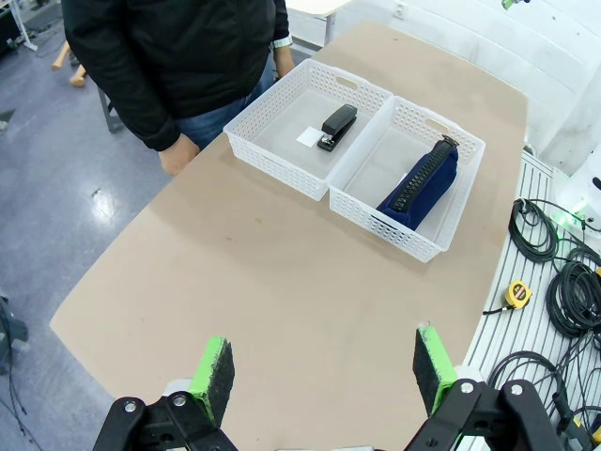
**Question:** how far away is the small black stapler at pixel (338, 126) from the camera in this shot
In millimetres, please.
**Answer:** Approx. 625mm.

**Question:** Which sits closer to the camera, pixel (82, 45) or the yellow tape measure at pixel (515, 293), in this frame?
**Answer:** Pixel (82, 45).

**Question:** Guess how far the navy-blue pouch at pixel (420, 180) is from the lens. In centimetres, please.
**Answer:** Approx. 51.6cm.

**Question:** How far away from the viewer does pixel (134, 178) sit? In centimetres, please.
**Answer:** Approx. 168.9cm.

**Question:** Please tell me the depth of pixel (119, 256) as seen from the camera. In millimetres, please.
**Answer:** Approx. 525mm.

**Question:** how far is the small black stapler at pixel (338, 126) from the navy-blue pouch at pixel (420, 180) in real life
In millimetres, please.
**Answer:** Approx. 200mm.

